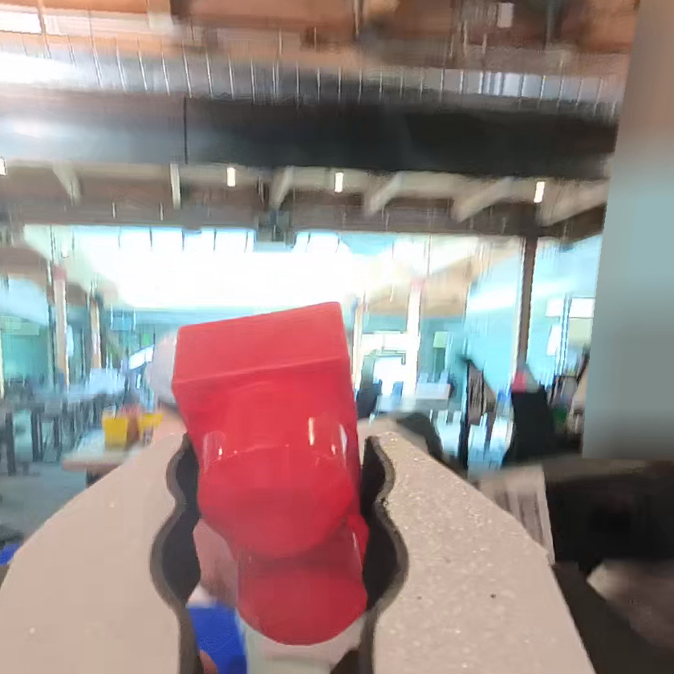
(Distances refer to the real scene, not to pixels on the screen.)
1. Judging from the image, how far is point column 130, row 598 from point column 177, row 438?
approximately 4.3cm
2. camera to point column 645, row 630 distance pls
approximately 44.6cm
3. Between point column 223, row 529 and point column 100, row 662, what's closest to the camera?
point column 100, row 662
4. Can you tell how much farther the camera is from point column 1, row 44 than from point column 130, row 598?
approximately 368.0cm
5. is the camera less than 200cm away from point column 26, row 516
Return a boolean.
false
